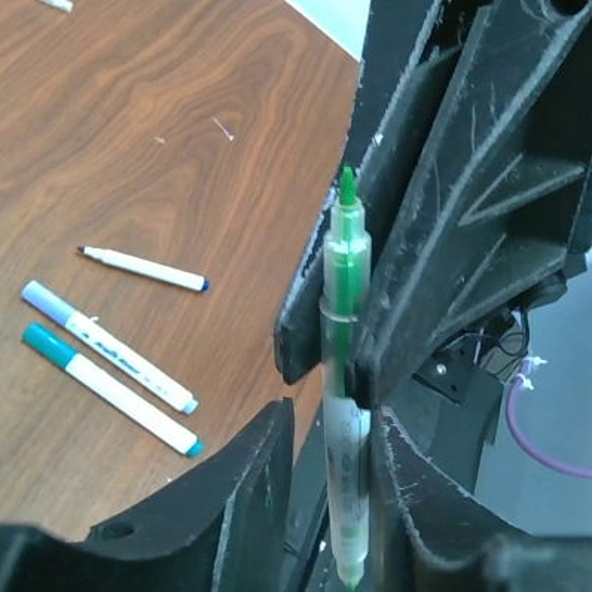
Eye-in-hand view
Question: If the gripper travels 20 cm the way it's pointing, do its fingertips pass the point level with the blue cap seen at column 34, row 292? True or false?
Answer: True.

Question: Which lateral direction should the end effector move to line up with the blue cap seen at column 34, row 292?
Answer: left

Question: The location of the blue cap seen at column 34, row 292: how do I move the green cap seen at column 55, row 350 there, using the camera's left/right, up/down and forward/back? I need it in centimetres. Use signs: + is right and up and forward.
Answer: [-1.7, 3.4, 0.8]

